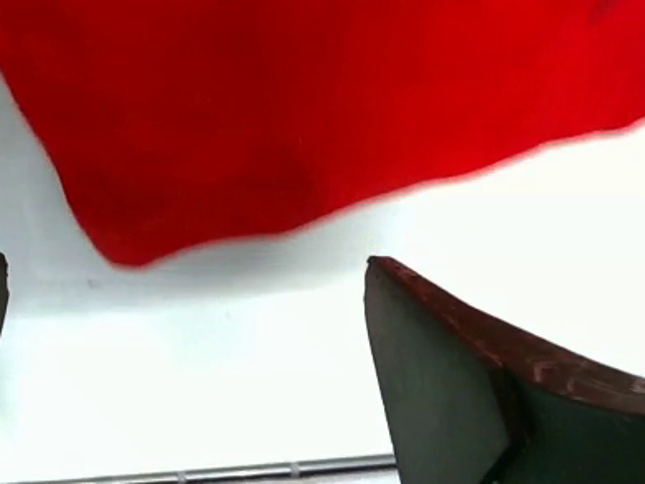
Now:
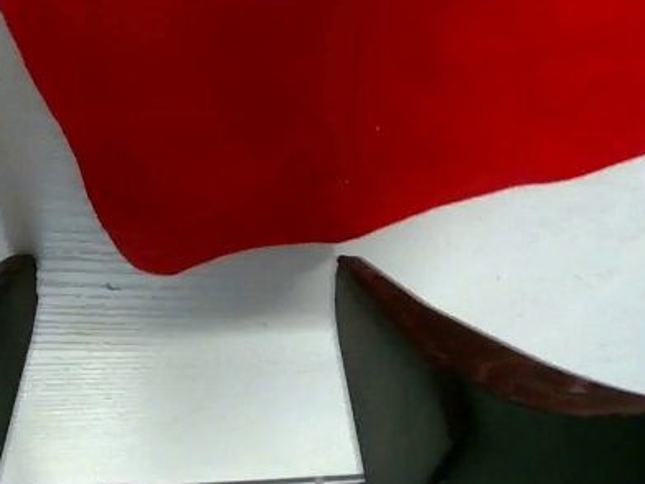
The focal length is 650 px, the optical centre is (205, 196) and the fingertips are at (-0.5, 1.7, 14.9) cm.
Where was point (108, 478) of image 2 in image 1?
[97, 467]
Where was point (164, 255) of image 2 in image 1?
[134, 250]
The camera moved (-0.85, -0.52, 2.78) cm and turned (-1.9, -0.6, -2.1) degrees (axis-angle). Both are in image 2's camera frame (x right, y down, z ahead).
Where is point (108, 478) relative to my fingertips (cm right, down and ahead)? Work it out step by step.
In image 1: (97, 467)
Lens distortion: small
With the camera's turn undone = (97, 467) rotated by (1.9, 0.6, 2.1) degrees = (96, 438)
Shift in y = 438 - 478 = -40 px
Pixels from centre = 438 - 196 = 242 px
Depth = (focal length · move down - pixels from centre · move ahead) / shift = (650 · (-0.52) - 242 · 2.78) / (-40) = (-338 - 672.76) / (-40) = -1010.76 / (-40) = 25.3 cm
Right of the camera = (x - centre x) · depth / focal length = (108 - 205) · 25.3 / 650 = -3.8 cm
Down from the camera = (y - centre y) · depth / focal length = (478 - 196) · 25.3 / 650 = 11.0 cm
From the fingertips = (right, down, depth) - fingertips = (-3.8, 11.0, 25.3) - (-0.5, 1.7, 14.9) = (-3.3, 9.3, 10.4) cm
Between the fingers? no
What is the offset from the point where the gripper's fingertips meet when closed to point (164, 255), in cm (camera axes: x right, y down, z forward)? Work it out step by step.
In image 1: (134, 250)
Lens distortion: small
With the camera's turn undone = (134, 250) rotated by (1.9, 0.6, 2.1) degrees = (139, 226)
Shift in y = 226 - 255 = -29 px
Pixels from centre = 226 - 196 = 30 px
Depth = (focal length · move down - pixels from centre · move ahead) / shift = (650 · (-0.52) - 30 · 2.78) / (-29) = (-338 - 83.4) / (-29) = -421.4 / (-29) = 14.5 cm
Right of the camera = (x - centre x) · depth / focal length = (164 - 205) · 14.5 / 650 = -0.9 cm
Down from the camera = (y - centre y) · depth / focal length = (255 - 196) · 14.5 / 650 = 1.3 cm
From the fingertips = (right, down, depth) - fingertips = (-0.9, 1.3, 14.5) - (-0.5, 1.7, 14.9) = (-0.4, -0.4, -0.4) cm
Between the fingers? yes
